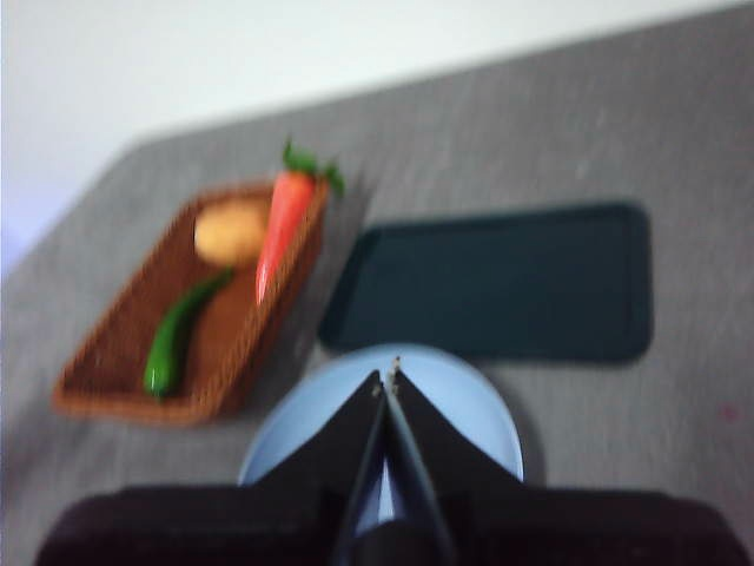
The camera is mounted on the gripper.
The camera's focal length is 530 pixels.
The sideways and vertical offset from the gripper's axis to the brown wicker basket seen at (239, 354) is 115 millimetres left and 132 millimetres down.
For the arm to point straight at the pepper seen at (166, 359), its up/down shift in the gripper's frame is 172 millimetres down.
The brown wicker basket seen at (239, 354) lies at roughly 418 millimetres from the camera.
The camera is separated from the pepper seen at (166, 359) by 491 millimetres.
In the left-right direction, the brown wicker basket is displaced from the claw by 115 millimetres left.
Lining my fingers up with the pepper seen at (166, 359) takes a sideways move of 201 millimetres left.
